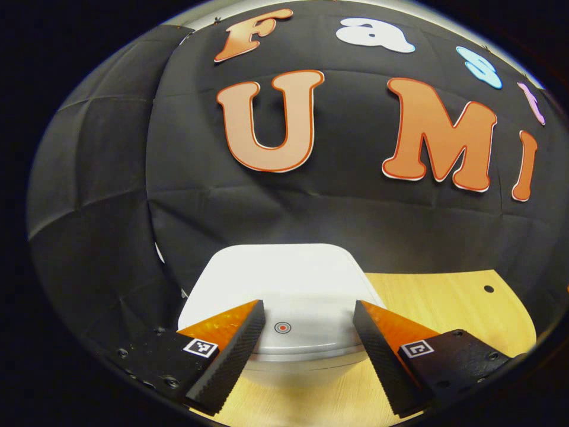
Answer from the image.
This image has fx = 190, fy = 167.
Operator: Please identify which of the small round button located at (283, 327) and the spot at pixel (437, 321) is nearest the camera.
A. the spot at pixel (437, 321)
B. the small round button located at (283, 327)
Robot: B
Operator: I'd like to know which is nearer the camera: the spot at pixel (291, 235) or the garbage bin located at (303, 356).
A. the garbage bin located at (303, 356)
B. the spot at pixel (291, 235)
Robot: A
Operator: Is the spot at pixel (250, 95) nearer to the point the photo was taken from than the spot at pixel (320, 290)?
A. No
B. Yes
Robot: A
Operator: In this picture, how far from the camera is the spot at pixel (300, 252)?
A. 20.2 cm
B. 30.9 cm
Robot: B
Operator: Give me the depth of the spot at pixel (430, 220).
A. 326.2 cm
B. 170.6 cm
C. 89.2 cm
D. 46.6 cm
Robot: D
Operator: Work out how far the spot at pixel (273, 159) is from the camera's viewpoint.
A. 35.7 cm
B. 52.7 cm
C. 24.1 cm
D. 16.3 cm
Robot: B
